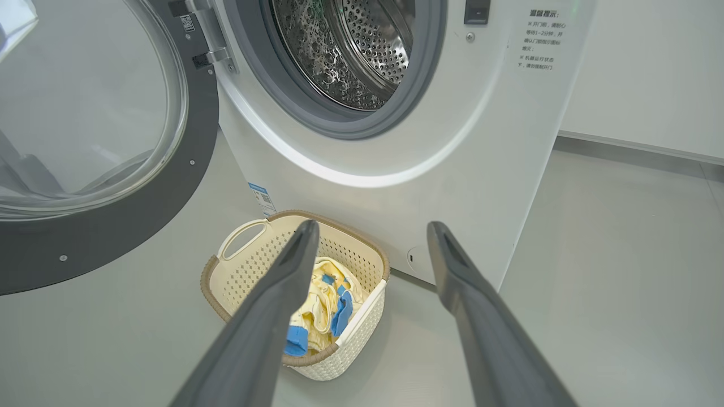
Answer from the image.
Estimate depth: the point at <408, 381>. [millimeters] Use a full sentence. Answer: The point at <408, 381> has a depth from the camera of 455 mm.
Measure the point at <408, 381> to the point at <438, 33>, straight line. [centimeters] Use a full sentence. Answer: The point at <408, 381> and the point at <438, 33> are 48.8 cm apart.
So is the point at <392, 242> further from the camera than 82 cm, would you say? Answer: No
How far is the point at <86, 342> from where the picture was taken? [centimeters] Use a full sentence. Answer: Seen from the camera, the point at <86, 342> lies at a depth of 55.7 cm.
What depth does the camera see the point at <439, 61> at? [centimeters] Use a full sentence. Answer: The camera sees the point at <439, 61> at a depth of 30.8 cm.
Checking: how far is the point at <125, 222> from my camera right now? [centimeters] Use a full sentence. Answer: The depth of the point at <125, 222> is 37.7 cm.
